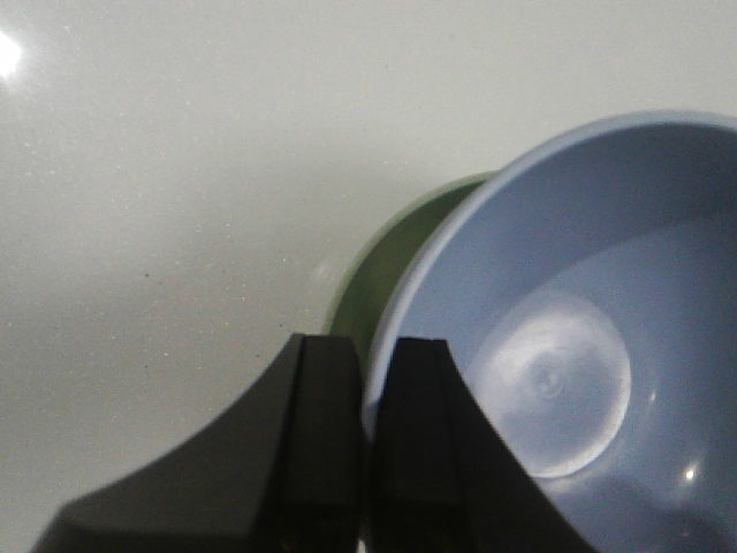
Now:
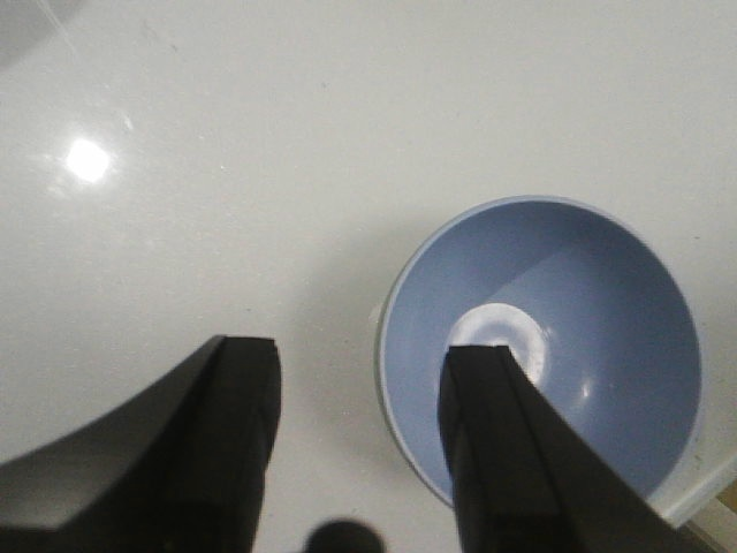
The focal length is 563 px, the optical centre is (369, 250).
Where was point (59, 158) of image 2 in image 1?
out of view
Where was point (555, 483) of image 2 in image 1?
on the gripper
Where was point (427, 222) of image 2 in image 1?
[397, 175]
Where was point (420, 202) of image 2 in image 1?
[390, 146]
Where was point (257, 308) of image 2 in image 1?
[159, 272]
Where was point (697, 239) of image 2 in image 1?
hidden
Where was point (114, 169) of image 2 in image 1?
out of view
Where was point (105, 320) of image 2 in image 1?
out of view
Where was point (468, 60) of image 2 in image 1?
out of view
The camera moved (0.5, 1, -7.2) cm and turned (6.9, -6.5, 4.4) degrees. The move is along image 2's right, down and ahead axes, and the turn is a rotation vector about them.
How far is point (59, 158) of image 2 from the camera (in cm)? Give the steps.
Match in image 1: out of view, so can't triangulate
Estimated depth ≈ 29.8 cm
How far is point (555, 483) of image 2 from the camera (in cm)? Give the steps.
Match in image 1: it moves with the camera, so can't triangulate
Estimated depth ≈ 7.6 cm
